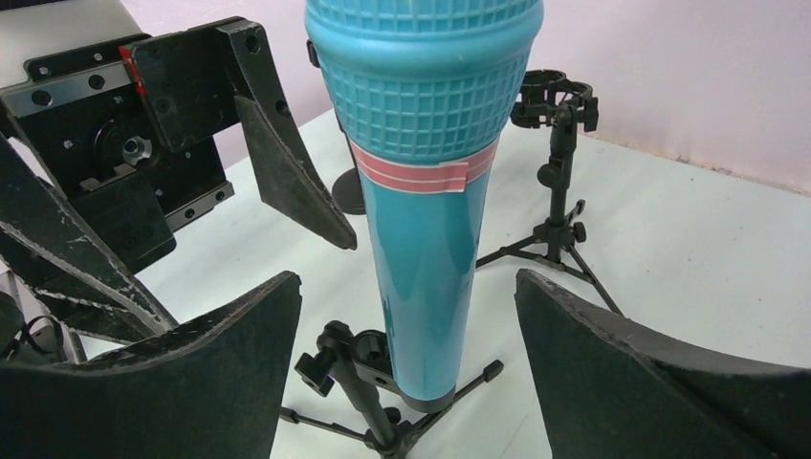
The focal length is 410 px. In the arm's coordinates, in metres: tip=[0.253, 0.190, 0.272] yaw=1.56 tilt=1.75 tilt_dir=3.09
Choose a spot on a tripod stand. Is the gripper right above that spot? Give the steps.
Tripod stand: pixel (547, 90)
Spot straight below the gripper: (438, 393)
Offset right in the image ≈ 0.122 m
Offset up in the image ≈ 0.273 m
Image right, in the arm's axes = (cos(yaw), sin(yaw)) = (cos(1.56), sin(1.56)) = (0.011, 1.000)
Image up, in the arm's axes = (-sin(yaw), cos(yaw)) = (-1.000, 0.011)
Move = offset right × image right + offset up × image up = 0.122 × (0.011, 1.000) + 0.273 × (-1.000, 0.011) = (-0.272, 0.125) m
Target = tip + move = (0.253, 0.190) + (-0.272, 0.125) = (-0.019, 0.315) m
Length of the move = √((-0.272)² + 0.125²) = 0.299 m
Lined up (within 0.02 m)? 0.299 ≥ 0.02, so no
